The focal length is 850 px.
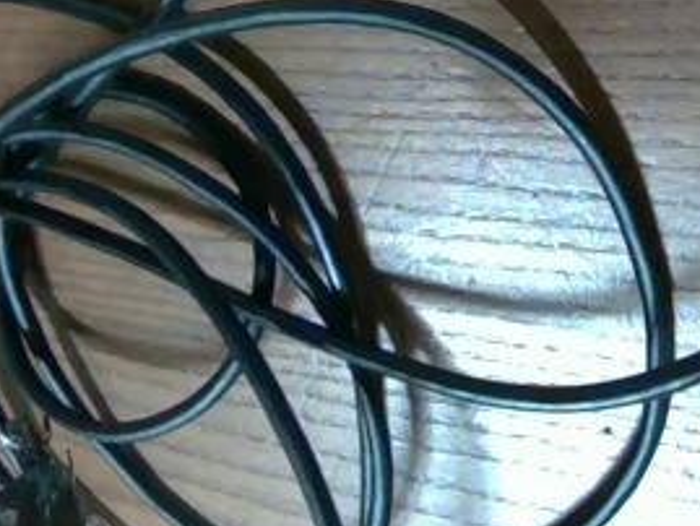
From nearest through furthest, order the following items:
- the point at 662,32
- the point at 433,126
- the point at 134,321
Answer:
the point at 662,32, the point at 433,126, the point at 134,321

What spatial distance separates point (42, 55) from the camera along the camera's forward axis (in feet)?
0.600

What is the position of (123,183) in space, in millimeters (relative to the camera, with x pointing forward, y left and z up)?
(187, 49, 18)

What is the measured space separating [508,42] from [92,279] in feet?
0.372

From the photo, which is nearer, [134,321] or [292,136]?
[292,136]

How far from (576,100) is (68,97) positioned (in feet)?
0.332

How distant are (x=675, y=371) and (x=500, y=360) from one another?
0.035 metres

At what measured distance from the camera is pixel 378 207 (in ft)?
0.538

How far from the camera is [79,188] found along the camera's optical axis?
17.8 cm

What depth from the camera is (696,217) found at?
140 mm

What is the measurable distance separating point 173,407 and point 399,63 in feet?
0.303

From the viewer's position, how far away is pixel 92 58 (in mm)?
164

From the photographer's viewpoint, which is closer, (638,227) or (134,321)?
(638,227)

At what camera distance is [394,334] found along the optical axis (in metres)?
0.173

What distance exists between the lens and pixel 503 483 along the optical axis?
0.176 m

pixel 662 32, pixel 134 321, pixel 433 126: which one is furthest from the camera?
pixel 134 321

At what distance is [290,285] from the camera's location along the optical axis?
0.178 meters

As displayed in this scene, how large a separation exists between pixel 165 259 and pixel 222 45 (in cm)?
4.4

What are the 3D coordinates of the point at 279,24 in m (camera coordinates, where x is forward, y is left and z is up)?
(0.150, 0.012, 0.043)

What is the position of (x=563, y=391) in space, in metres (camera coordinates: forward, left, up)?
(0.152, -0.039, -0.023)

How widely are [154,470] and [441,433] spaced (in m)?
0.079

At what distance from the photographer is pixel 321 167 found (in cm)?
16.6

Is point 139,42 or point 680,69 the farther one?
point 139,42
